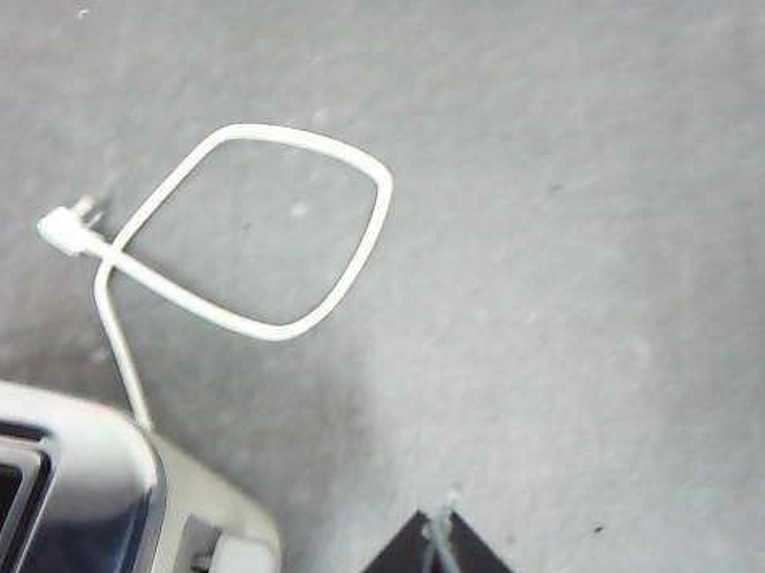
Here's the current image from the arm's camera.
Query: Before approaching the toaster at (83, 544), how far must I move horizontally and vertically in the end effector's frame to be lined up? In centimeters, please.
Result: 13.6 centimeters left, 8.2 centimeters down
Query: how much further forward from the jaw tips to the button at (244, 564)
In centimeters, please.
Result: 14.4 centimeters
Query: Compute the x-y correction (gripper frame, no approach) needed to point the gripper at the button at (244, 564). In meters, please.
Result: 0.086 meters left, 0.109 meters down
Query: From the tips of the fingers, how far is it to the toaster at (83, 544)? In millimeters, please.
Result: 198 millimeters
